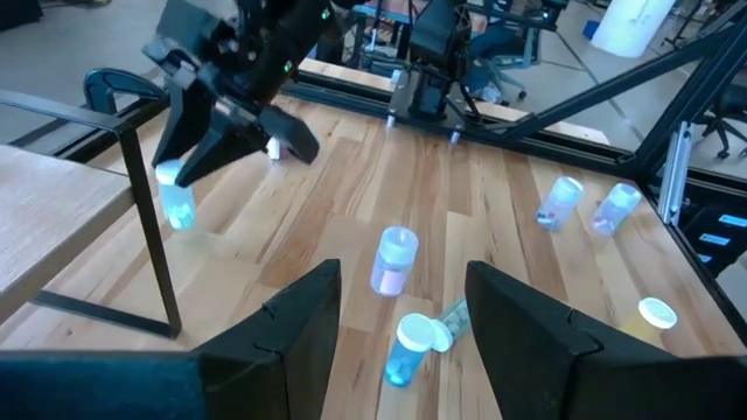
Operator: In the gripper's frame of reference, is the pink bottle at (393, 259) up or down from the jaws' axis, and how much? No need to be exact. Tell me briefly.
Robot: It's 9 cm down in the gripper's frame.
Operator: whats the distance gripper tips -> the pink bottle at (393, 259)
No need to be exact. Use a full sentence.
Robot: Distance from the claw tips to the pink bottle at (393, 259) is estimated at 21 cm.
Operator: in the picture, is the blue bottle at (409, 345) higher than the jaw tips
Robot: No.
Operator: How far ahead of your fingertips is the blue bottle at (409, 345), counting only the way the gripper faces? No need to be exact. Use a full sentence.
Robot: The remaining forward travel before the fingers are even with the blue bottle at (409, 345) is 11 cm.
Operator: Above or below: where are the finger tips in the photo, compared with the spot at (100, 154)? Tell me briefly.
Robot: The finger tips appear below the spot at (100, 154) in the photo.
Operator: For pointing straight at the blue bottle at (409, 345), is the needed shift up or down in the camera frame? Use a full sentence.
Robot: In the wrist camera frame, the gripper points at the blue bottle at (409, 345) by going down.
